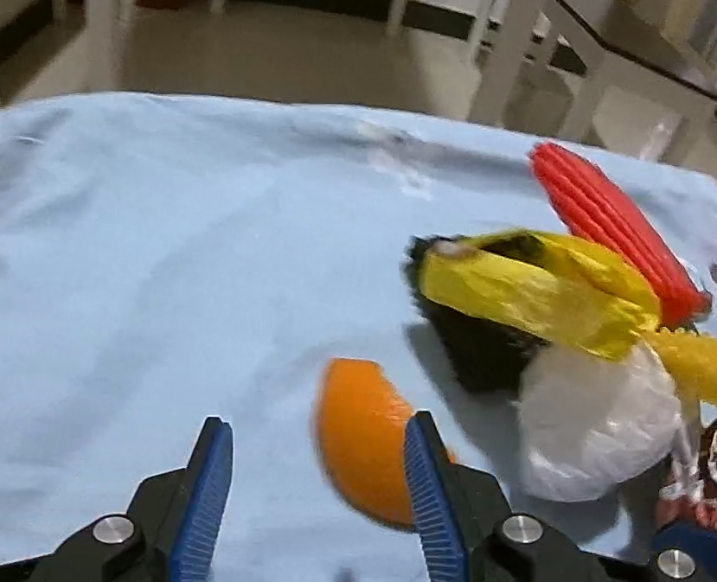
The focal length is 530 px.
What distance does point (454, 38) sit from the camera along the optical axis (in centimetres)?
177.3

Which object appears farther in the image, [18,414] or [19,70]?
[19,70]

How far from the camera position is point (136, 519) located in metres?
0.080

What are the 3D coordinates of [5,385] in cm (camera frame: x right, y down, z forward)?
(-12.3, 3.3, 15.5)

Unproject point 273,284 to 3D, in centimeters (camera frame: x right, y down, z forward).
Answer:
(-3.5, -0.3, 22.1)

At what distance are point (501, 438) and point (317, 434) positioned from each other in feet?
0.239

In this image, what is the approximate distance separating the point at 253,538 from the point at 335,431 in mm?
45

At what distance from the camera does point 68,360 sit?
171 millimetres

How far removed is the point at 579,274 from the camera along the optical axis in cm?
16.1

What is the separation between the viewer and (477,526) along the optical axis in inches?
3.21

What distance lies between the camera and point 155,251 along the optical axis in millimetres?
214

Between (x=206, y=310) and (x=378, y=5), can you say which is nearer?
(x=206, y=310)

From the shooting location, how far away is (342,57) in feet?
4.838

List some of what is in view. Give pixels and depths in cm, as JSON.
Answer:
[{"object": "pale blue cloth", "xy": [161, 277], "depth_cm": 20.7}, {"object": "curved orange peel", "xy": [368, 450], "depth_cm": 16.7}]

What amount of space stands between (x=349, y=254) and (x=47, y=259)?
0.134 meters

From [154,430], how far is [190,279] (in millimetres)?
68

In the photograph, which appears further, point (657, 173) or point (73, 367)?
point (657, 173)

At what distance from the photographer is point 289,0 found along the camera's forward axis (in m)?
1.649
